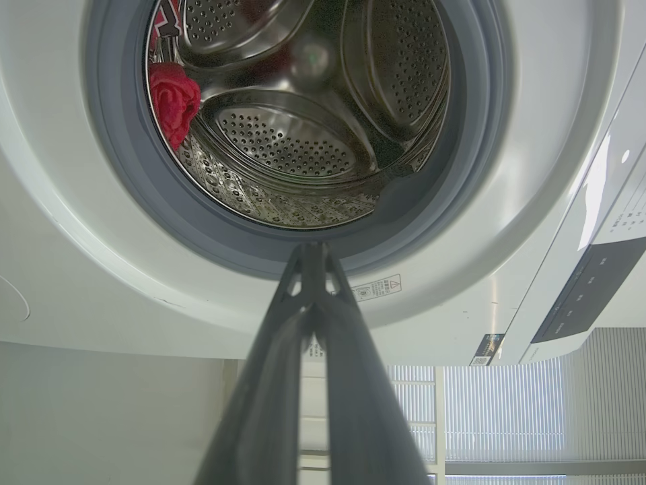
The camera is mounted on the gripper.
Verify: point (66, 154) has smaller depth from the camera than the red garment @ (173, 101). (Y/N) Y
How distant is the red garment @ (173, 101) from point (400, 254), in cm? 29.8 cm
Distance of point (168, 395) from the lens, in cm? 103.0 cm
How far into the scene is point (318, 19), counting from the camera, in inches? 21.5 in
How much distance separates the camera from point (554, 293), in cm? 36.3 cm
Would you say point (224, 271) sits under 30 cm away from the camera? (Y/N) N
